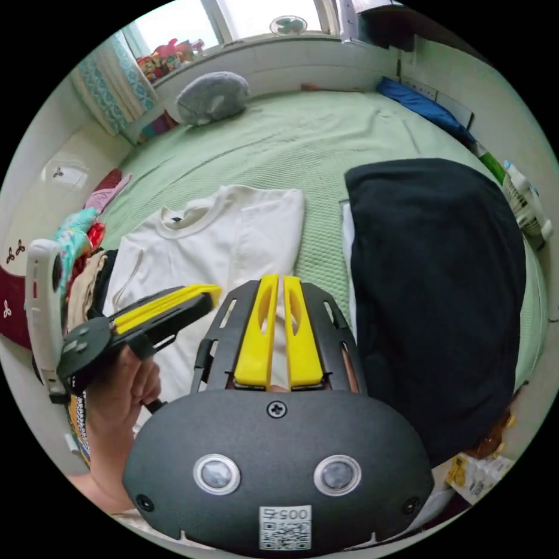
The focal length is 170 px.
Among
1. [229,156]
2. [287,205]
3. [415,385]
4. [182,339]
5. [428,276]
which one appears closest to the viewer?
[415,385]

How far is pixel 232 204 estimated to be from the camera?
34.3cm

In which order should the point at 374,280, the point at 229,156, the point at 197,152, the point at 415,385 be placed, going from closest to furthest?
the point at 415,385, the point at 374,280, the point at 229,156, the point at 197,152

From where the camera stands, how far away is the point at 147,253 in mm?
355

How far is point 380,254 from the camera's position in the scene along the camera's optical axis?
5.89 inches

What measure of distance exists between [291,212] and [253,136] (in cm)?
45.5

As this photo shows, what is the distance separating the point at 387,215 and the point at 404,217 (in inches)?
0.76

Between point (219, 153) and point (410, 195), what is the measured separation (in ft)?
1.940

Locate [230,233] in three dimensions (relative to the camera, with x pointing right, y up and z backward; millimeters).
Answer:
(-98, 92, -317)

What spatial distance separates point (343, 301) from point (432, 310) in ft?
0.409

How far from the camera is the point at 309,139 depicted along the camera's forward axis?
38.7 centimetres

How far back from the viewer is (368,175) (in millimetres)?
179

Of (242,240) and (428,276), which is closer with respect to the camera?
(428,276)

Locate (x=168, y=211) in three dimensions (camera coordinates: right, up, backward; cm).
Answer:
(-31.3, 19.1, -39.1)

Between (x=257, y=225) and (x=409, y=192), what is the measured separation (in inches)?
9.95

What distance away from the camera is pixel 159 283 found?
31.3 centimetres

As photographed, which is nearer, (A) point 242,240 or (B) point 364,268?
(B) point 364,268

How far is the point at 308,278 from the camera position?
0.246m

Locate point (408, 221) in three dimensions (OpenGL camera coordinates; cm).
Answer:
(13.4, 6.0, -13.7)

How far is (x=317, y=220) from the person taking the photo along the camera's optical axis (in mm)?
280

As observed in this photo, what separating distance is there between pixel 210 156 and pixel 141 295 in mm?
508

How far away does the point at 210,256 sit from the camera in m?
0.308

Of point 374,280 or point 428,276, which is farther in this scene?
point 374,280
